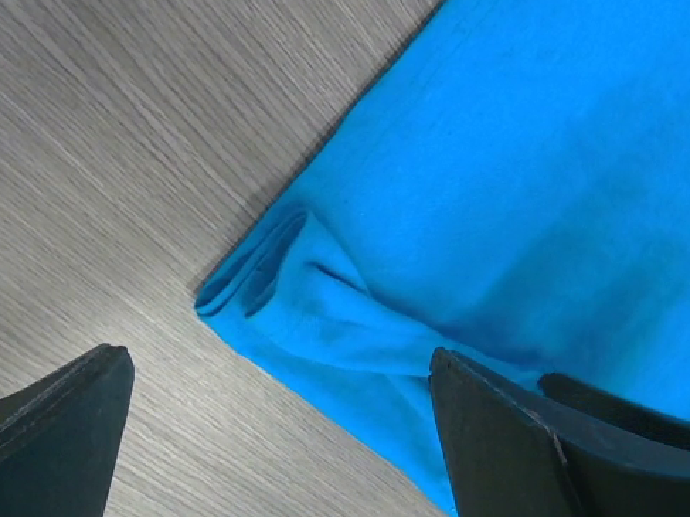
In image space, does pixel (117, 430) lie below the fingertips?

Yes.

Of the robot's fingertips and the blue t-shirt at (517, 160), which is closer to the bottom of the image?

The robot's fingertips.

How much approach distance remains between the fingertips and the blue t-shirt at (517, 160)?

Approximately 144 mm.

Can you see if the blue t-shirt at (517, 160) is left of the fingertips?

No.

